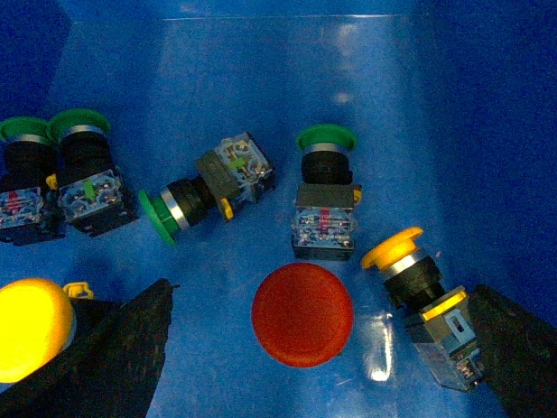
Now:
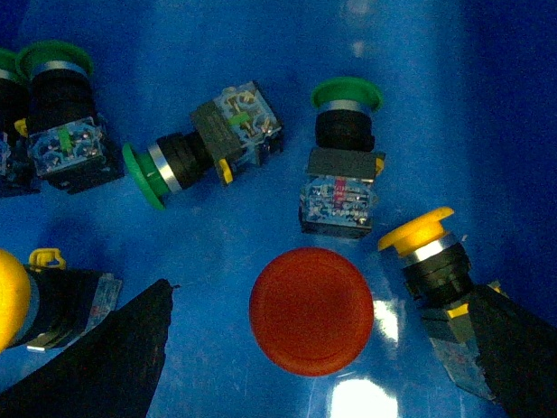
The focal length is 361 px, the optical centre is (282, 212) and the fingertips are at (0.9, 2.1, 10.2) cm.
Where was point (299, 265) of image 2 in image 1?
[291, 276]
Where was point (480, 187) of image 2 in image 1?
[448, 210]
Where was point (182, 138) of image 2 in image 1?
[189, 182]
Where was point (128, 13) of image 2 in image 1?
[138, 82]
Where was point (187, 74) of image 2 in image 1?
[190, 130]
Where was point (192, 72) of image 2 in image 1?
[194, 128]
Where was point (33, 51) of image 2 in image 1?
[61, 118]
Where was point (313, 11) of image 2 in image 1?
[295, 70]
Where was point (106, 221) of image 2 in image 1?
[125, 258]
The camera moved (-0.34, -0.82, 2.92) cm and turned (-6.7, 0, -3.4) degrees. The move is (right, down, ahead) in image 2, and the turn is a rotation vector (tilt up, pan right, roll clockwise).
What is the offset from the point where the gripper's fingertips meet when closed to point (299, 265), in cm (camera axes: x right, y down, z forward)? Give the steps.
In image 1: (291, 276)
Lens distortion: small
Without the rotation = (291, 276) rotated by (6.7, 0, 3.4) degrees = (288, 234)
Shift in y = 234 - 265 = -31 px
Pixels from centre = 234 - 212 = 22 px
Depth = (focal length * move down - pixels from centre * move ahead) / shift = (361 * (-0.82) - 22 * 2.92) / (-31) = (-296.02 - 64.24) / (-31) = -360.26 / (-31) = 11.6 cm
Right of the camera = (x - centre x) * depth / focal length = (299 - 282) * 11.6 / 361 = 0.5 cm
Down from the camera = (y - centre y) * depth / focal length = (265 - 212) * 11.6 / 361 = 1.7 cm
From the fingertips = (right, down, depth) - fingertips = (0.5, 1.7, 11.6) - (0.9, 2.1, 10.2) = (-0.4, -0.4, 1.4) cm
Between the fingers? maybe
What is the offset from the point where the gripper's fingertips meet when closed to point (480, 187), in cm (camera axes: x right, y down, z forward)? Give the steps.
In image 1: (448, 210)
Lens distortion: small
Without the rotation = (448, 210) rotated by (6.7, 0, 3.4) degrees = (450, 178)
Shift in x = 450 - 480 = -30 px
Pixels from centre = 450 - 282 = 168 px
Depth = (focal length * move right - pixels from centre * move ahead) / shift = (361 * (-0.34) - 168 * 2.92) / (-30) = (-122.74 - 490.56) / (-30) = -613.3 / (-30) = 20.4 cm
Right of the camera = (x - centre x) * depth / focal length = (480 - 282) * 20.4 / 361 = 11.2 cm
Down from the camera = (y - centre y) * depth / focal length = (187 - 212) * 20.4 / 361 = -1.4 cm
From the fingertips = (right, down, depth) - fingertips = (11.2, -1.4, 20.4) - (0.9, 2.1, 10.2) = (10.3, -3.5, 10.2) cm
Between the fingers? no
